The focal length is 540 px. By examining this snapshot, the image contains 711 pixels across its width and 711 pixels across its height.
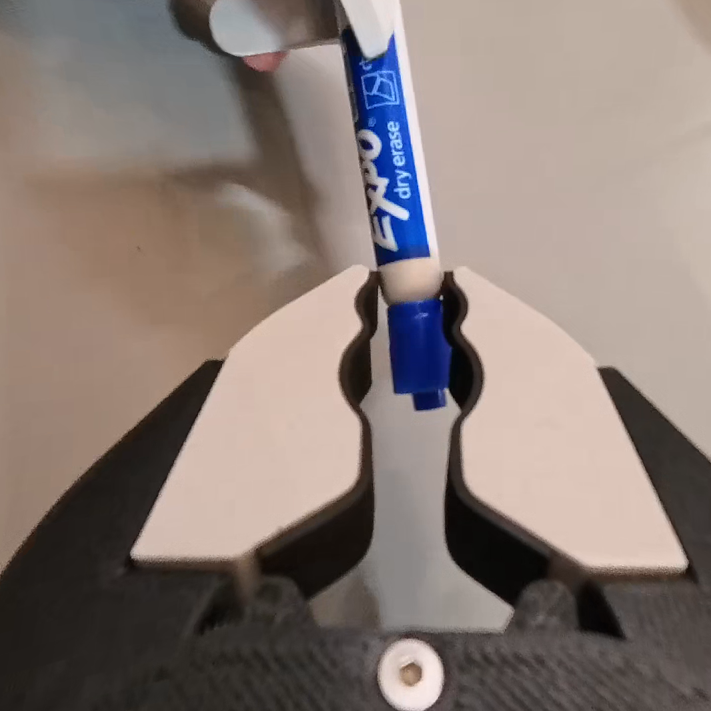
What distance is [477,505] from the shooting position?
0.07 m

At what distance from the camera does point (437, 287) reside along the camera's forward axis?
13.7 centimetres

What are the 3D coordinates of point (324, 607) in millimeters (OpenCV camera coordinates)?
(-7, 68, 157)

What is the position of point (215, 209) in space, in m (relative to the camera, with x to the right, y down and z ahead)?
(-0.047, -0.052, 0.189)

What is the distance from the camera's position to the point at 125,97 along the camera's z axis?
0.20 meters

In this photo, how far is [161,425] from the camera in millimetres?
88

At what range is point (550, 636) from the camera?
2.15 inches

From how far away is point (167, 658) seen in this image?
0.186ft

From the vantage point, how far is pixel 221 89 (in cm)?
20.6

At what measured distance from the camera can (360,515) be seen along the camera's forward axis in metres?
0.07

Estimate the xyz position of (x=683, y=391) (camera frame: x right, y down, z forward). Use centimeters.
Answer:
(13.7, 1.5, 21.1)

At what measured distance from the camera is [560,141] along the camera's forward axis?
0.801 ft
